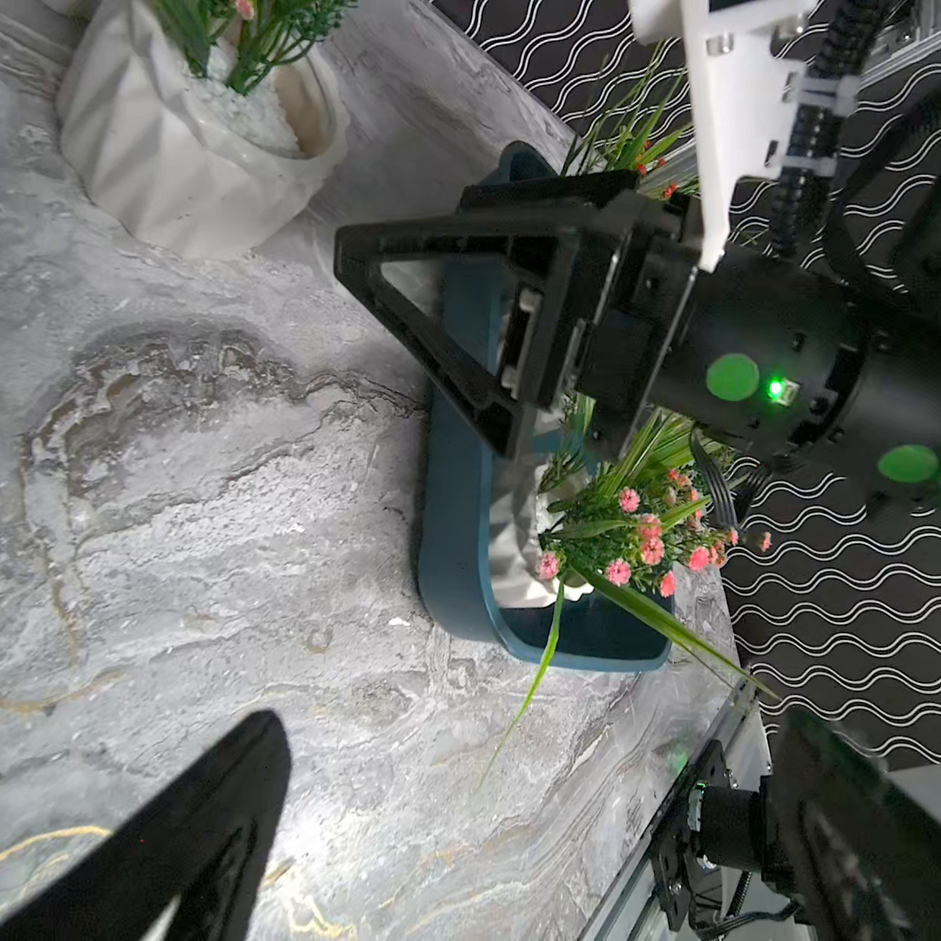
1. The white pot seen at x=193, y=187: still ahead of the fingertips after they advance 0.3 m in the direction they face?
nope
2. Which vertical adjustment, up or down in the camera picture, aims the jaws straight at the white pot seen at x=193, y=187?
up
3. lateral delta fingertips to the white pot seen at x=193, y=187
left 0.144 m
